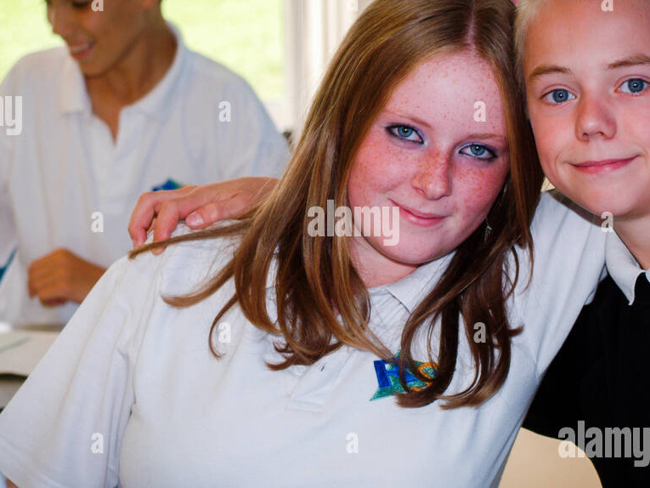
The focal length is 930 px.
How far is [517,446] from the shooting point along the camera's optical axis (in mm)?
1253

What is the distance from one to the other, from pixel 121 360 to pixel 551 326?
1.29 feet

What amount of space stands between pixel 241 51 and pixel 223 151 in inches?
23.8

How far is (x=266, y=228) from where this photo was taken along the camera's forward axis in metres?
0.91

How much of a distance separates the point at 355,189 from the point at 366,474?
0.26 m

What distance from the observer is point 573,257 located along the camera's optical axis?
87 cm

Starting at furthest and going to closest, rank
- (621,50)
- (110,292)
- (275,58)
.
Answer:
(275,58) > (110,292) > (621,50)

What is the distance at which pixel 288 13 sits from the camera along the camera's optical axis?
2.21 meters

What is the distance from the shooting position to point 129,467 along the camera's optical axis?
0.83 m

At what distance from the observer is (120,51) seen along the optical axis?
1.71 m

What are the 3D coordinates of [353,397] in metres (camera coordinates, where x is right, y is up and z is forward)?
(0.02, -0.13, 0.81)

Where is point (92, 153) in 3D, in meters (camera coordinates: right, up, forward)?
(-0.41, 0.16, 1.67)

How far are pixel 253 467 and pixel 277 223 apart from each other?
24cm

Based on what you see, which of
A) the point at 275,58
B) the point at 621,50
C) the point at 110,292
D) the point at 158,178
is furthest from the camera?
the point at 275,58

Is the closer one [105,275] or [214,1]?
[105,275]

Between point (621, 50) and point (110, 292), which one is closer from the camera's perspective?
point (621, 50)

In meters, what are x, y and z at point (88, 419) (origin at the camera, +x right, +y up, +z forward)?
(-0.21, -0.16, 0.83)

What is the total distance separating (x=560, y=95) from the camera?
76 cm

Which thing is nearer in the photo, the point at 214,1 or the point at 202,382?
the point at 202,382

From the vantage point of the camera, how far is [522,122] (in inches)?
32.0

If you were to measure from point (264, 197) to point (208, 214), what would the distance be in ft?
0.23

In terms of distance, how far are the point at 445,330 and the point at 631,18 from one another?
31cm

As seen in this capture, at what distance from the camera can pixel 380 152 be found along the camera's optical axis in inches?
33.0
